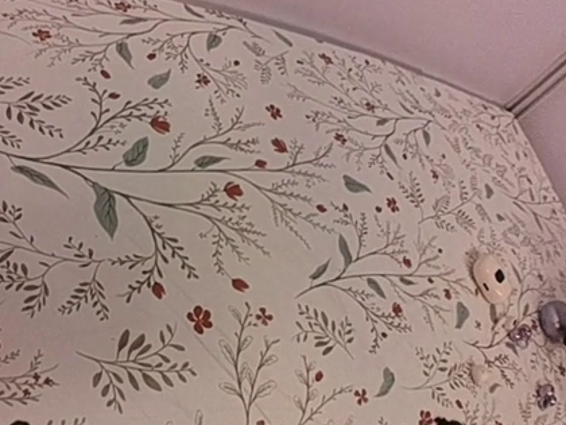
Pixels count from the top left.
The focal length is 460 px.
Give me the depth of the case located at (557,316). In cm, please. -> 48.6
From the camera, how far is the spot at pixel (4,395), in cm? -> 18.9
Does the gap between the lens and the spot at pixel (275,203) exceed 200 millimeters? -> Yes.
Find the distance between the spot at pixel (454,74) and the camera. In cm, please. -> 70.9
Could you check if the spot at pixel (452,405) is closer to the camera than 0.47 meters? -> Yes.
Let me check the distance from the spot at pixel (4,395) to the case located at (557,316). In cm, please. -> 56.1
